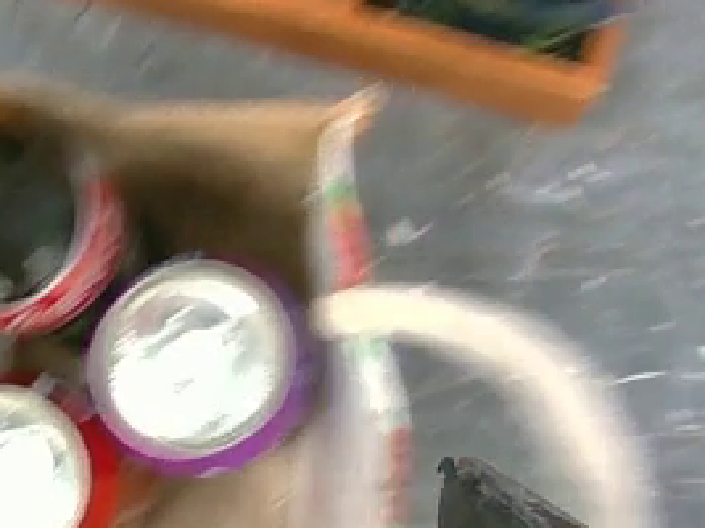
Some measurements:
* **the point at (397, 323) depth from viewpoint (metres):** 0.238
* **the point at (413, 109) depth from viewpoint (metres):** 0.419
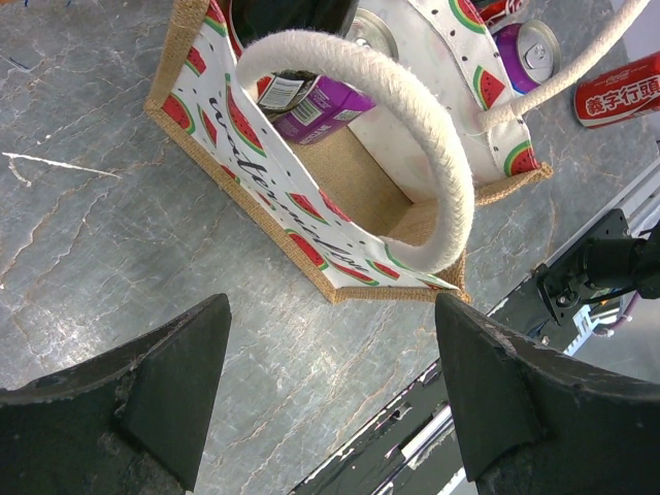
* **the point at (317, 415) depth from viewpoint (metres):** 0.353
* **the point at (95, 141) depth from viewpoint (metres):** 0.283
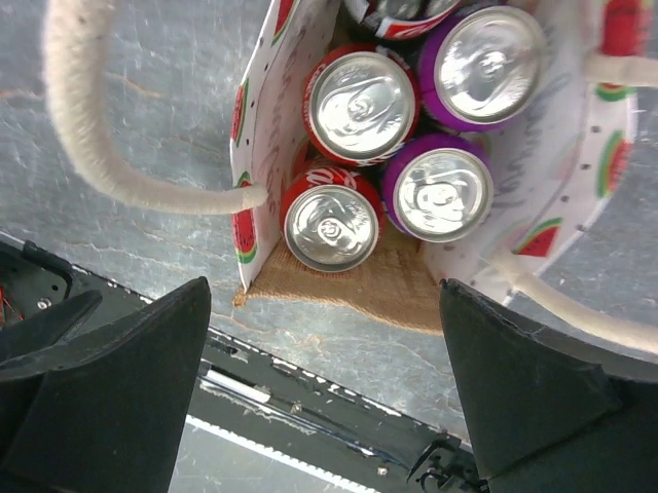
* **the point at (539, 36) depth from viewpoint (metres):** 0.191
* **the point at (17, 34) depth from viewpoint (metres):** 0.307
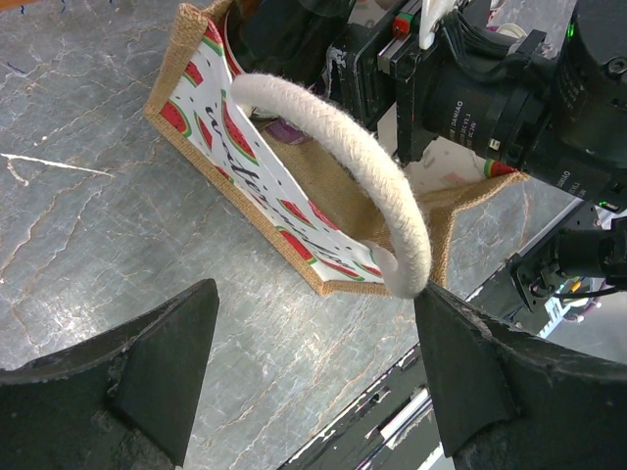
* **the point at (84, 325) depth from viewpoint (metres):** 0.279
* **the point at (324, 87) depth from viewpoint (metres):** 0.221
